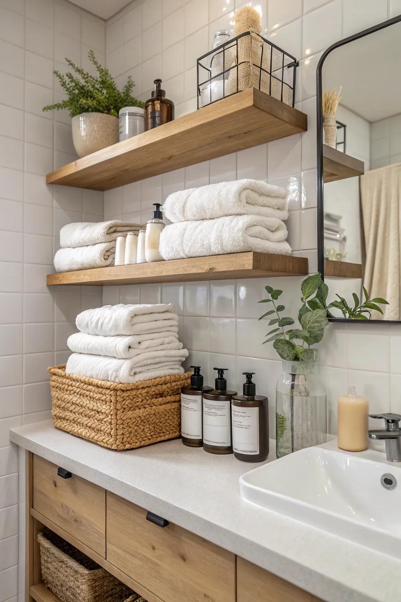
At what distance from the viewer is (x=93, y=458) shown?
3.98ft

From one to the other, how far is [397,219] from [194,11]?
3.51ft

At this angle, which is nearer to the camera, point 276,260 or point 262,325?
point 276,260

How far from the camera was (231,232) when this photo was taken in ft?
3.48

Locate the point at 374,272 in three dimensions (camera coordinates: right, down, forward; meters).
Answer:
(0.41, -0.07, 1.07)

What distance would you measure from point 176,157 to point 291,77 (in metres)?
0.43

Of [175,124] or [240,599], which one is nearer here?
[240,599]

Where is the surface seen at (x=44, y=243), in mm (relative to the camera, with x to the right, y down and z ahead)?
(-605, -221, 1746)

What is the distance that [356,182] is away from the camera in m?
1.11

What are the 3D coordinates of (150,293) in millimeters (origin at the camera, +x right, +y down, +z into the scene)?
(-188, -29, 1704)

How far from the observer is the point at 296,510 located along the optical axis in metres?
0.79

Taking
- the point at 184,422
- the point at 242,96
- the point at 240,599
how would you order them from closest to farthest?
the point at 240,599
the point at 242,96
the point at 184,422

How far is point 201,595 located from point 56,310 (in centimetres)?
119

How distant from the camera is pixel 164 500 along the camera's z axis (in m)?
0.92

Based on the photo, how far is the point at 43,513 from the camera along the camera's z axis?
56.5 inches

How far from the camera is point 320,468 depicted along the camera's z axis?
1.02m

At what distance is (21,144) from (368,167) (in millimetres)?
1249

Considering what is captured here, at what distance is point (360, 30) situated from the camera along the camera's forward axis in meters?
1.12

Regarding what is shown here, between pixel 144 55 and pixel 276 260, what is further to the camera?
pixel 144 55

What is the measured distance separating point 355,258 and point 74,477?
960mm

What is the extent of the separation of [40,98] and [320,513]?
170 centimetres

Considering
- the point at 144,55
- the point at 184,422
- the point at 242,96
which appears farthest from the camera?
the point at 144,55

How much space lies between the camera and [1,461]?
61.6 inches
